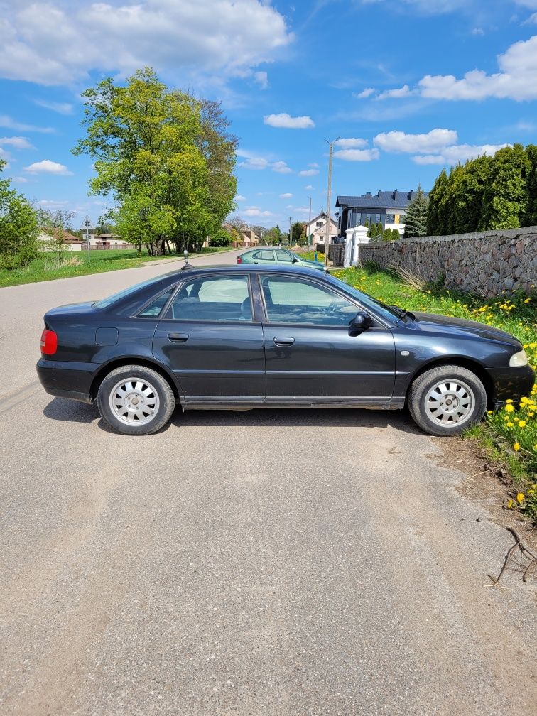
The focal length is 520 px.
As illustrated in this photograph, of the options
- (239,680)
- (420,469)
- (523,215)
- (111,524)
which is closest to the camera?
(239,680)

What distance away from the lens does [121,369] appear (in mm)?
4688

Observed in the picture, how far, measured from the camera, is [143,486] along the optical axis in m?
3.76

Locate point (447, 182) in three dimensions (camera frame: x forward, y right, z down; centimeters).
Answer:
(1652, 574, -563)

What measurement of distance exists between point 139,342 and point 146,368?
0.24m

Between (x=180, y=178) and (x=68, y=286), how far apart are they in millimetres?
33852

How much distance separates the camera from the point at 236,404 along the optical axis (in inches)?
188

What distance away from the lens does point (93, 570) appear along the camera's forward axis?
2756 mm

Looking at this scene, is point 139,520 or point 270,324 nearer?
point 139,520

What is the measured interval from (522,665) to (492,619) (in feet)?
0.90

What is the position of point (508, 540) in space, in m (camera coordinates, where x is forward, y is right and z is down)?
(3.07, 1.43, 1.09)

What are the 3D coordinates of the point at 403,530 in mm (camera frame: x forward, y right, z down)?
(3164, 826, 1061)

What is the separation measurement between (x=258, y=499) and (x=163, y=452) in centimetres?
118

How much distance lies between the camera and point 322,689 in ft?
6.61

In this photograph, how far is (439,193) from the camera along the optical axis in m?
16.8

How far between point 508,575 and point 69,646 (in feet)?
7.20

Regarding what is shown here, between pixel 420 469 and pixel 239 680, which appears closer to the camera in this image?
pixel 239 680

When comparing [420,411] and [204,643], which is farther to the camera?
[420,411]

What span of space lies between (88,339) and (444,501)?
3273 mm

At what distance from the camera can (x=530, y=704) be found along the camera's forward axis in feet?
6.44

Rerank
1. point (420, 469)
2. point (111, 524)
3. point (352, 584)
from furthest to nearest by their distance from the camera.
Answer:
point (420, 469), point (111, 524), point (352, 584)

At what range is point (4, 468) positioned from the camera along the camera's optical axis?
13.3ft

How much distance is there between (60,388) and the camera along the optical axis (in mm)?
4812
